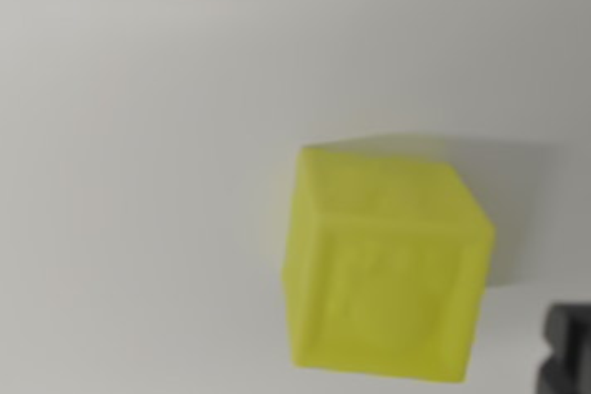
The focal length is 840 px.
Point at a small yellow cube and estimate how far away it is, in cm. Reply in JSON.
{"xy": [392, 236], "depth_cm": 25.2}
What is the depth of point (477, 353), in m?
0.322
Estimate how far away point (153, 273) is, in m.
0.316
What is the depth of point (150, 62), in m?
0.291
